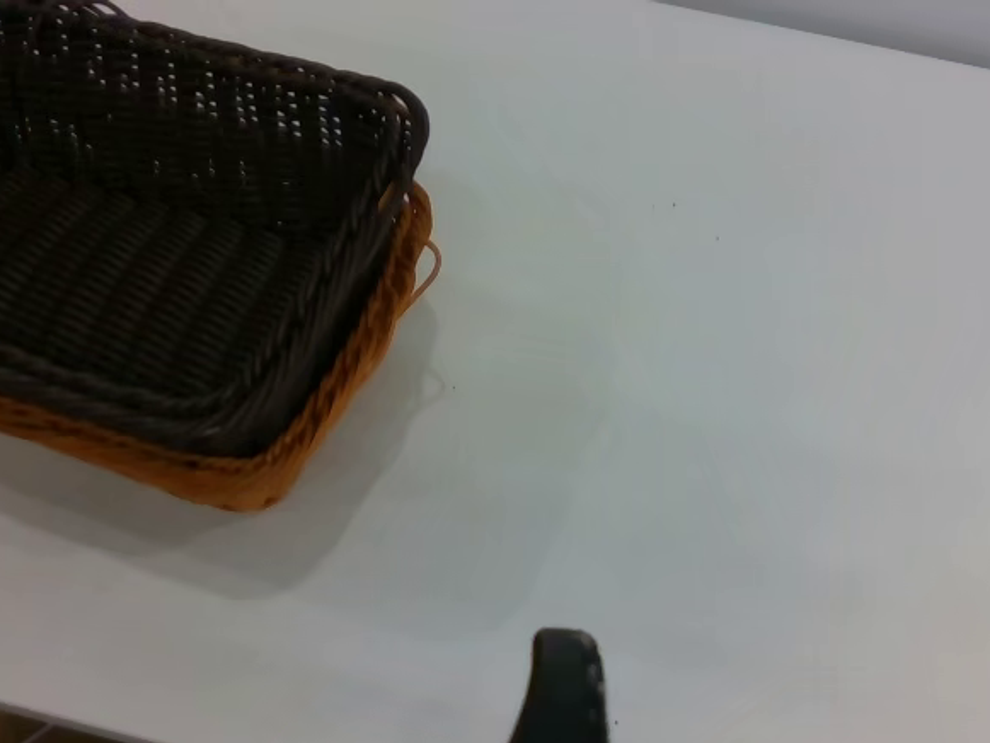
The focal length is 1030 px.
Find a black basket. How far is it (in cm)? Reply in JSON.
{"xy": [128, 256], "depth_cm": 55.2}
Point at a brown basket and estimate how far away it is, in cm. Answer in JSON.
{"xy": [292, 452], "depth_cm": 43.2}
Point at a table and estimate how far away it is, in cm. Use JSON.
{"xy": [743, 307], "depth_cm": 60.6}
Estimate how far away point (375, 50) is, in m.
0.71
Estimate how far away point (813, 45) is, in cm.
73.6
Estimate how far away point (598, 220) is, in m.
0.64
